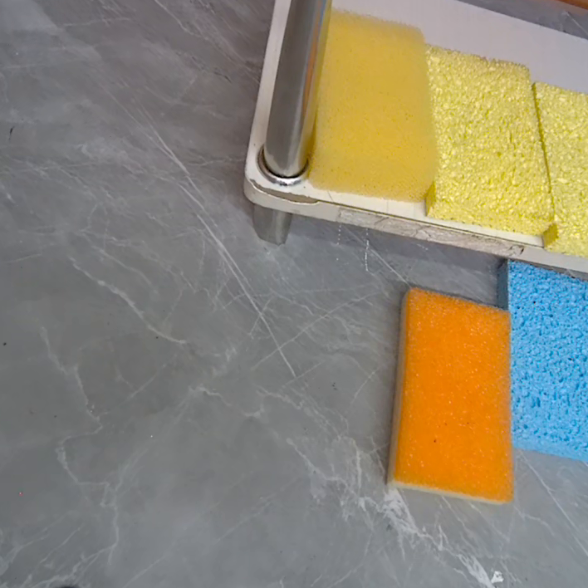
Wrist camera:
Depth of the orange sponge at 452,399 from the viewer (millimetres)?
Looks like 330 millimetres.
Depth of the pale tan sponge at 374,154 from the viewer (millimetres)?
Looks like 306 millimetres.
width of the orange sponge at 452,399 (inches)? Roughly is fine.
Best guess: 3 inches.
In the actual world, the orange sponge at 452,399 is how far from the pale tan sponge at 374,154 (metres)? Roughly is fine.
Roughly 0.14 metres in a straight line.
